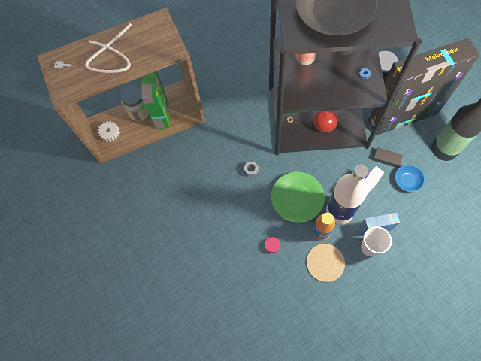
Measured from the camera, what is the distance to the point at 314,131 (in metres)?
1.364

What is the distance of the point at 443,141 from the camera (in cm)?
125.9

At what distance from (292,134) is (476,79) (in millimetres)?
599

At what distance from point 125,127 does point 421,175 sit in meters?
0.875

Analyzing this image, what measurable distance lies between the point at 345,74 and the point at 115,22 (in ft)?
2.743

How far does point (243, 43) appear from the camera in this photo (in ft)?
4.931

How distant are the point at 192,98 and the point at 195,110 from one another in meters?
0.044

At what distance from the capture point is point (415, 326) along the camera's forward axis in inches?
46.11

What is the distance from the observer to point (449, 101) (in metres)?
1.394

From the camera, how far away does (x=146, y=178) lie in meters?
1.350

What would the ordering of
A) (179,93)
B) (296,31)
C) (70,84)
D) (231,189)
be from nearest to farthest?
(296,31) < (70,84) < (231,189) < (179,93)

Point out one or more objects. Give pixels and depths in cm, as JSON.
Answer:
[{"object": "nut", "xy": [249, 165], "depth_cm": 133.7}]

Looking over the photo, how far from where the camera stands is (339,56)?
3.851ft

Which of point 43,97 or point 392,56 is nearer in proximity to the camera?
point 392,56

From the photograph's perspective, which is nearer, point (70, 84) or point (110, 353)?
point (70, 84)

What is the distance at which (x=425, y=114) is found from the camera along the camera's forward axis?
134.7 cm

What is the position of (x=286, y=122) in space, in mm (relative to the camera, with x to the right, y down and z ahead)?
(138, -171, 1378)

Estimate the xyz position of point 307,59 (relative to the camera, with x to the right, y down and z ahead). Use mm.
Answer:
(167, -300, 1150)
